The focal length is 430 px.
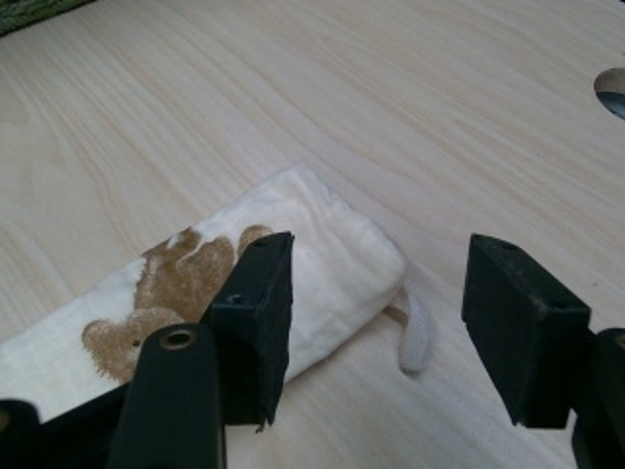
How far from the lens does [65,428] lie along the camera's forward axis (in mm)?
63

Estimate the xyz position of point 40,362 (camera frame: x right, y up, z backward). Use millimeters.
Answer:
(-99, -47, -160)

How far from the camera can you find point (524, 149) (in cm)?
21.2

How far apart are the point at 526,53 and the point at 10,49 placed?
0.309 metres

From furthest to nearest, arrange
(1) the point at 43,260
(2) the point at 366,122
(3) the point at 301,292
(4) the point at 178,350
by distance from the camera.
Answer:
(2) the point at 366,122 → (1) the point at 43,260 → (3) the point at 301,292 → (4) the point at 178,350

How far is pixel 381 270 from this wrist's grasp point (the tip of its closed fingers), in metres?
0.054

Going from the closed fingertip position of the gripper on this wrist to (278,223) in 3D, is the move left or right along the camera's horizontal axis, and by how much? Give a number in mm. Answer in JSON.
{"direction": "left", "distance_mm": 29}

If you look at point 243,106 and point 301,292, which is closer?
point 301,292

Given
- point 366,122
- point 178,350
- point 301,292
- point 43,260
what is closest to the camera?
point 178,350

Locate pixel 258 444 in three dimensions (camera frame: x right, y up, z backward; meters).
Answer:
(-0.018, -0.072, -0.147)

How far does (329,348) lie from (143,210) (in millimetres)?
107

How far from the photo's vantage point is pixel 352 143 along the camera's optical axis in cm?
21.6

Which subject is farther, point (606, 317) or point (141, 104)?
point (141, 104)

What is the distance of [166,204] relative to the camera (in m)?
0.200

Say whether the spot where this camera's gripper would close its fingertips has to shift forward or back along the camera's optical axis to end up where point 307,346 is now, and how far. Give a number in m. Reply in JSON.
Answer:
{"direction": "forward", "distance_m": 0.049}

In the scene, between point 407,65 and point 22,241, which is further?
point 407,65

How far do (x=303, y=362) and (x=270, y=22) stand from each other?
0.704 feet

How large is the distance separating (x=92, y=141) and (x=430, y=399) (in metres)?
0.200

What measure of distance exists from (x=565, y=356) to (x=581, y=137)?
0.191 metres

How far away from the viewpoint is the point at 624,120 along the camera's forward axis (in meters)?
0.221

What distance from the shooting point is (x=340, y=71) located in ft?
0.802

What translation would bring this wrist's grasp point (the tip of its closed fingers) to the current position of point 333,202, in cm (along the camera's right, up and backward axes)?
(-0.7, 2.0, -6.3)

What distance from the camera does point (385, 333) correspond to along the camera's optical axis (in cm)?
16.6

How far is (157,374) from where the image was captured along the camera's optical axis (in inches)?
2.40

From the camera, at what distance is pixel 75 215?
0.198 metres

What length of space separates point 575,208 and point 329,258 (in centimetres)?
12.2

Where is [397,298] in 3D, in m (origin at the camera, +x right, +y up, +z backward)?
(0.035, -0.026, -0.173)
